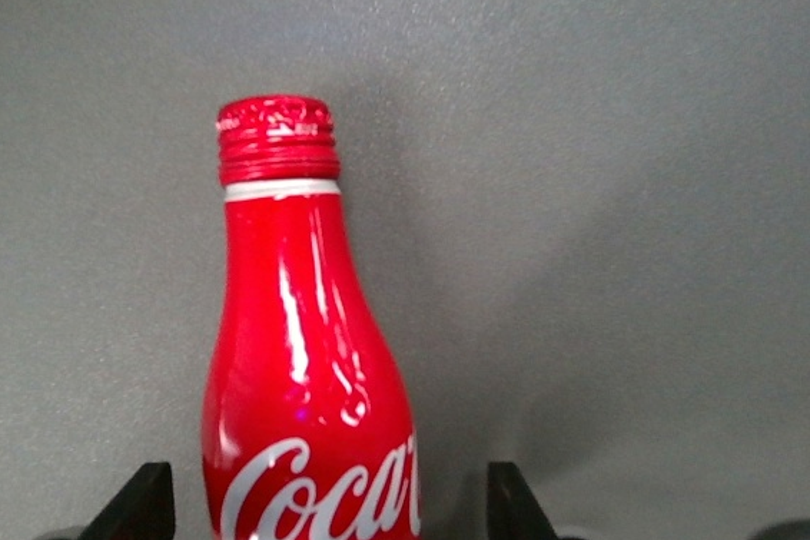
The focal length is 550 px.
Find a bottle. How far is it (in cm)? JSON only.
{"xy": [305, 357], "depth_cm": 11.5}
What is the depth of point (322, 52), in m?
0.153
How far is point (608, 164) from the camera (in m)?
0.151
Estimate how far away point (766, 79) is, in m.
0.147
